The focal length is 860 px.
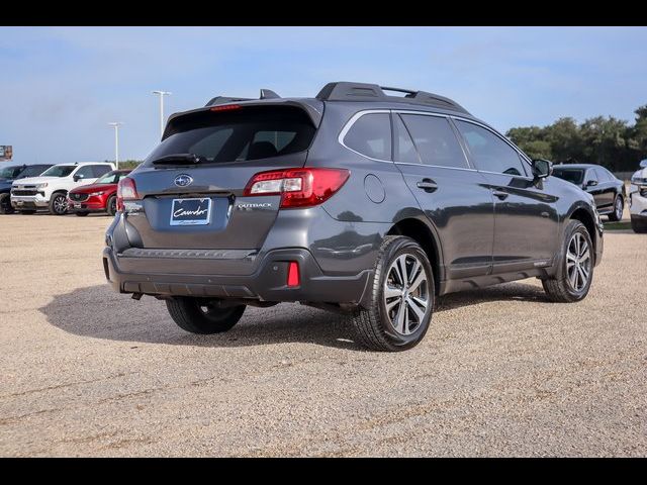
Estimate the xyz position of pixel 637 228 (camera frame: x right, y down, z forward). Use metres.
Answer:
(6.47, -0.28, 17.80)

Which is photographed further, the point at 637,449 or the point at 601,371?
the point at 601,371

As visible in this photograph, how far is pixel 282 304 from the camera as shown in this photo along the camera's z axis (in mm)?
8414

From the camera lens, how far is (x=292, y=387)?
16.2 feet

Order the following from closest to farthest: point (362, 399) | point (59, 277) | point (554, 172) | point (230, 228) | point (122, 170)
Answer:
1. point (362, 399)
2. point (230, 228)
3. point (59, 277)
4. point (554, 172)
5. point (122, 170)

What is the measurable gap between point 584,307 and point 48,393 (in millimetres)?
5009

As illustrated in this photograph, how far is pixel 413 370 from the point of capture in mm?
5348

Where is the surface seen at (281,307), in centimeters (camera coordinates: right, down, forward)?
(-40, 62, 817)

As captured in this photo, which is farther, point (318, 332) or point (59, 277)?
point (59, 277)

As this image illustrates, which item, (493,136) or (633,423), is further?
(493,136)

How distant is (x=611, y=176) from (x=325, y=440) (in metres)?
20.9

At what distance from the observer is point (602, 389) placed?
482 centimetres

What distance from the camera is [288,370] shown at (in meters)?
5.38

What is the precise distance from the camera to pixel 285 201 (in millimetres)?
5367

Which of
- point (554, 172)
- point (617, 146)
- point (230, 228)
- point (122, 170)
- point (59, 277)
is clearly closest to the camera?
point (230, 228)

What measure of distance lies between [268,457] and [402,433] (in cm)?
69

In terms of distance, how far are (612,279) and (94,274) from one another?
6473 millimetres

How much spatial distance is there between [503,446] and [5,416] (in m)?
2.50

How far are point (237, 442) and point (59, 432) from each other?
0.90m

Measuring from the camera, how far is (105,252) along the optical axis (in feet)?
20.5

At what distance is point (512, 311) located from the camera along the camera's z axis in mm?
7719

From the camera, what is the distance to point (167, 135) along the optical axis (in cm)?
639

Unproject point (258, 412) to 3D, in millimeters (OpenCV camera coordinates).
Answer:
(-332, 867, 4395)
